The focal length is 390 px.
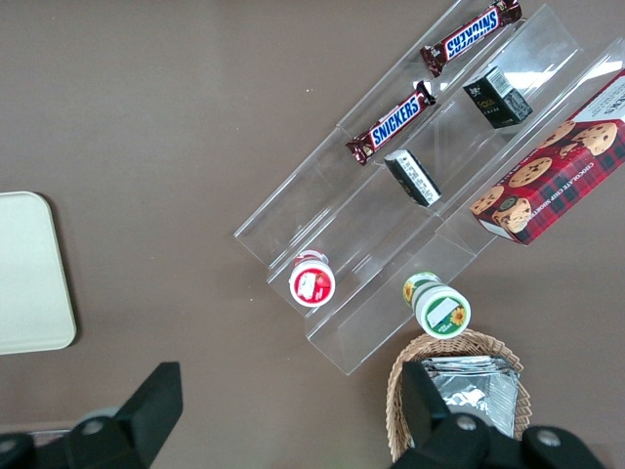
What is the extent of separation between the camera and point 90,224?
589mm

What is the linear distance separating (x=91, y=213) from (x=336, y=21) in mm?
458

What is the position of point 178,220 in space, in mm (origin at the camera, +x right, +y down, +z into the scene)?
(-214, -17, 592)

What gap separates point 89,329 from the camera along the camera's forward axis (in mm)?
620

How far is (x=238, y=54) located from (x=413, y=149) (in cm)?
28.9

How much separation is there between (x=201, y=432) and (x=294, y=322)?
246 mm

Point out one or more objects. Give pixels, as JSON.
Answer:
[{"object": "tray", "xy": [28, 275]}]

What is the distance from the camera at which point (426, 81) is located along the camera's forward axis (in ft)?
1.749

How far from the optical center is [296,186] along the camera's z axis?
0.588m

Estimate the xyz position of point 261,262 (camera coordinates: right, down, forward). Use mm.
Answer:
(-90, 48, 609)

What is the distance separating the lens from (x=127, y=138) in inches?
22.40

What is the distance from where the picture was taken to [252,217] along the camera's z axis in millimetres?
592

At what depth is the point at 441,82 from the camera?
0.543 m

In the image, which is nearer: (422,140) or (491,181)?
(491,181)

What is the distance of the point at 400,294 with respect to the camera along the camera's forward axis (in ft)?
1.744

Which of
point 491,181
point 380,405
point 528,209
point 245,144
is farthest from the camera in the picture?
point 380,405

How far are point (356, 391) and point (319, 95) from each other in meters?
0.478

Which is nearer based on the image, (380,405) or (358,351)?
(358,351)
